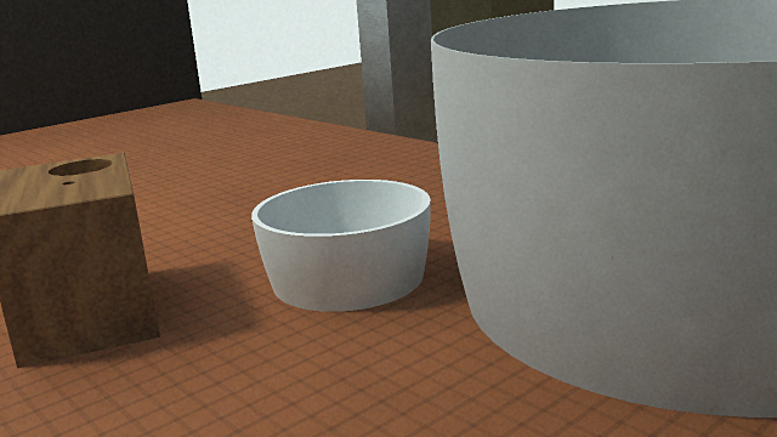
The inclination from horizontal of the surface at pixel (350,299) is 78°.
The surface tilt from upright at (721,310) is 7°.
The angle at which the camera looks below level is 19°.
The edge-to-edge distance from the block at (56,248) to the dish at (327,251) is 1.9 inches.
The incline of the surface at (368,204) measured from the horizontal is 84°.
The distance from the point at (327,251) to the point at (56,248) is 4.2 inches.
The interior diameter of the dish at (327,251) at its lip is 3.1 inches.
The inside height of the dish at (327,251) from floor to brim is 1.4 inches.
